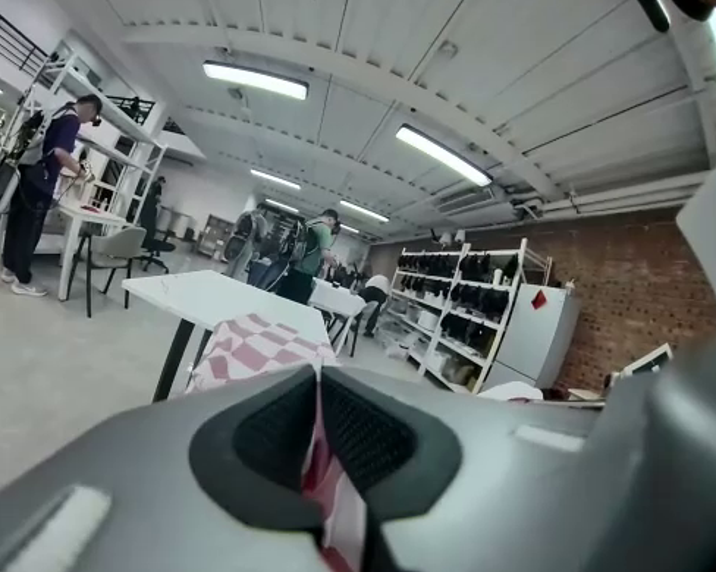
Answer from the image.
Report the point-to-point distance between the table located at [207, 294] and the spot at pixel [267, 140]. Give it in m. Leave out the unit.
3.79
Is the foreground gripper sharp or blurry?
Somewhat blurry
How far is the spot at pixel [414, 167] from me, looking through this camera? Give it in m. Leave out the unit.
3.27
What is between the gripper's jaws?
Red and white fabric
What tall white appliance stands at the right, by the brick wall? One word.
Refrigerator
